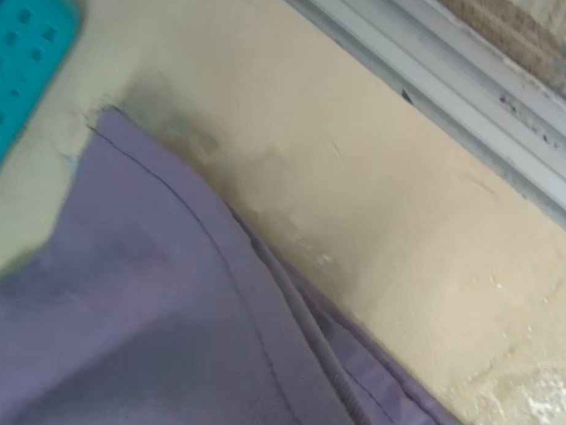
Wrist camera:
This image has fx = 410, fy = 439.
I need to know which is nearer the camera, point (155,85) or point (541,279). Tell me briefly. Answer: Pretty sure it's point (541,279).
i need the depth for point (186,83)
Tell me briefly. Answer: Depth: 22.0cm.
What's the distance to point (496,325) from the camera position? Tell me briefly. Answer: The depth is 15.4cm.
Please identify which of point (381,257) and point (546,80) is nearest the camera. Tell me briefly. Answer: Looks like point (381,257).
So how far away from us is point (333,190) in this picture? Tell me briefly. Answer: Looks like 18.7cm.
